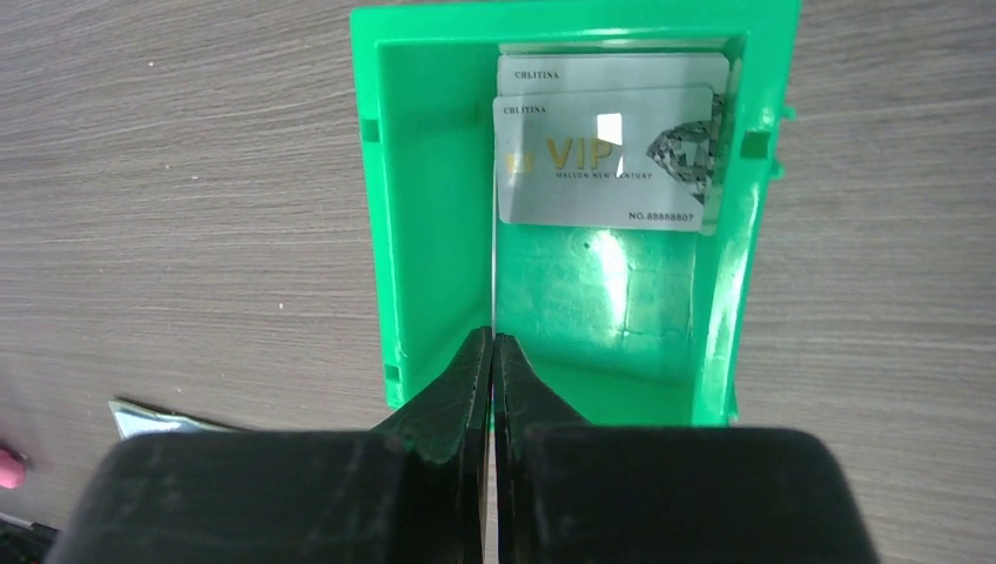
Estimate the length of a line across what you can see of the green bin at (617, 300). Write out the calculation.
True span ≈ 11.8 cm
Opposite edges: (370, 212), (761, 212)
Apparent span = 761 - 370 = 391 px
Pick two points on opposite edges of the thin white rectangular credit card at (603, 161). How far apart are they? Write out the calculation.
True span ≈ 5.3 cm
Opposite edges: (603, 92), (603, 226)
Apparent span = 226 - 92 = 134 px
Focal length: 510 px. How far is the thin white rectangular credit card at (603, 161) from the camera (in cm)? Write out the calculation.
Depth = focal length × true span / apparent span = 510 × 5.3 / 134 = 20.2 cm
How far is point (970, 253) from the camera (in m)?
0.18
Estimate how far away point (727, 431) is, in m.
0.03
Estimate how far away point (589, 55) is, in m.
0.19
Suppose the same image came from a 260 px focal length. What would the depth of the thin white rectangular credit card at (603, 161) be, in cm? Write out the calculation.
Depth = focal length × true span / apparent span = 260 × 5.3 / 134 = 10.3 cm
